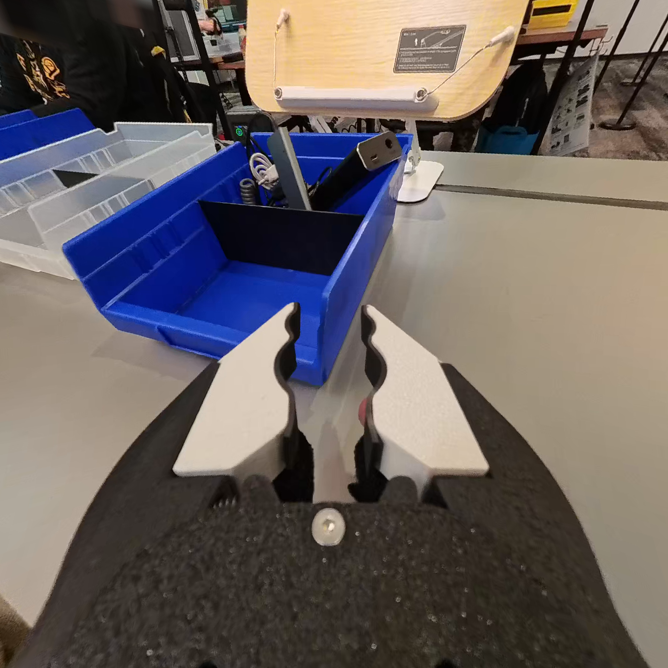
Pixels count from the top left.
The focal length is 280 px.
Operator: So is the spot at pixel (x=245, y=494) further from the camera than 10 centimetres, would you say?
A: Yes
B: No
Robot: B
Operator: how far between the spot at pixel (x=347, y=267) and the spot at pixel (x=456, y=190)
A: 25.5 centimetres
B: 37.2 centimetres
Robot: B
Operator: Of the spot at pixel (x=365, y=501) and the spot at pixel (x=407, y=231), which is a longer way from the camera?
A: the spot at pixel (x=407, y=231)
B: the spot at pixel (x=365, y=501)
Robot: A
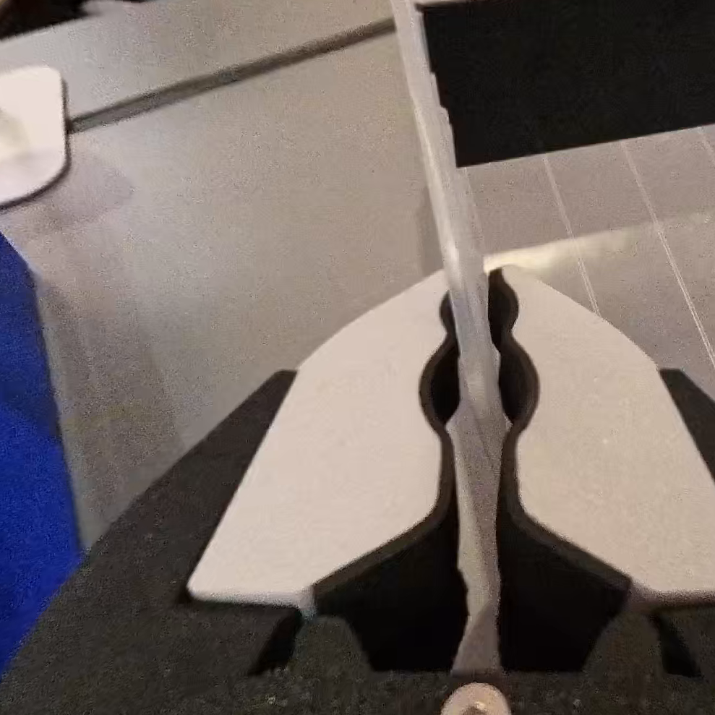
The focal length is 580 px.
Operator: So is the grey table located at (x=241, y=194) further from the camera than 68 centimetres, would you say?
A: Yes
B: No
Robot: B
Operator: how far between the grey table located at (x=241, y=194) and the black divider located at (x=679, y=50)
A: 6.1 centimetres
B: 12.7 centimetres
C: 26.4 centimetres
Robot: C
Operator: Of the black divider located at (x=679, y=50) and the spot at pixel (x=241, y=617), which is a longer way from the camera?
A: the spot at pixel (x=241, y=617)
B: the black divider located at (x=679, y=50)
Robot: B
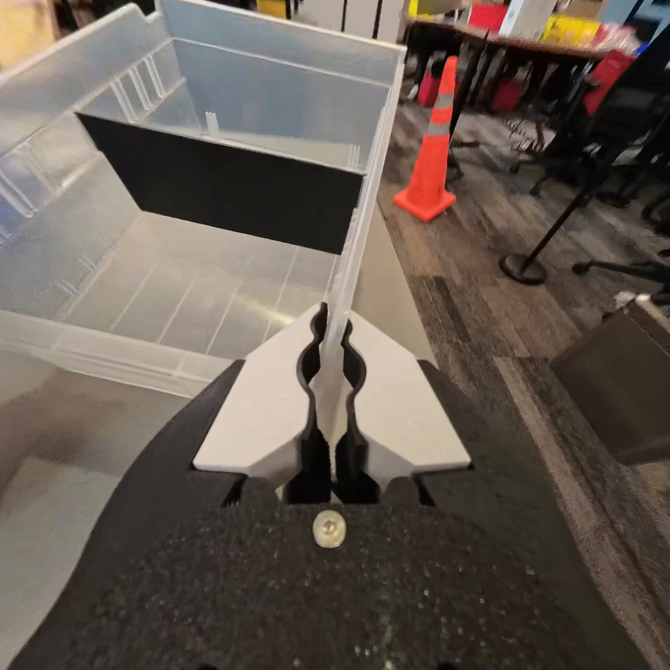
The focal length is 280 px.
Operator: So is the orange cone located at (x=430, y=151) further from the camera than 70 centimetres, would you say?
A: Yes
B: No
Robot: A
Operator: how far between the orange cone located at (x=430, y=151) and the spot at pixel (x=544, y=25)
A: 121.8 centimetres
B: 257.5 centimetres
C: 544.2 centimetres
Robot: A
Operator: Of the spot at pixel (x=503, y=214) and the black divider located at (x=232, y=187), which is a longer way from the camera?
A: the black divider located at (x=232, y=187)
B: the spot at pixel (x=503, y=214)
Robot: B
